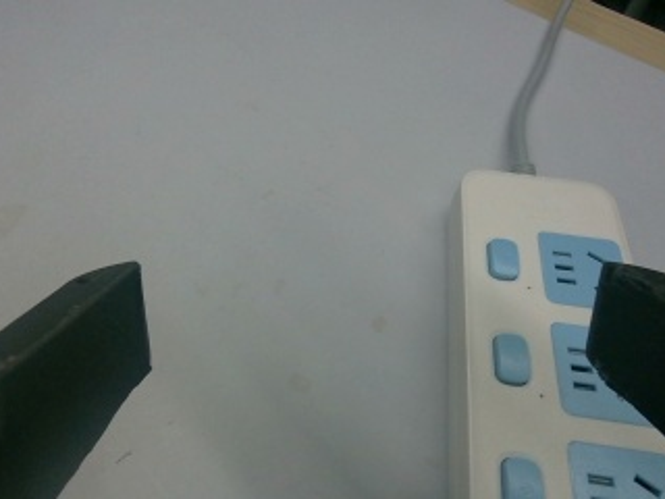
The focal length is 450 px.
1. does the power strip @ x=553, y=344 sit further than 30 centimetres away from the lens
No.
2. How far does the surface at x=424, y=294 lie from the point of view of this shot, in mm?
Approximately 209 millimetres.
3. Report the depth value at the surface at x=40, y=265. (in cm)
Its depth is about 20.8 centimetres.
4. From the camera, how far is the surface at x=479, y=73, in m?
It's roughly 0.304 metres from the lens.
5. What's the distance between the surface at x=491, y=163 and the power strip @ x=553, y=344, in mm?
They're about 125 millimetres apart.
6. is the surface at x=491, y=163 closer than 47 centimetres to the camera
Yes.
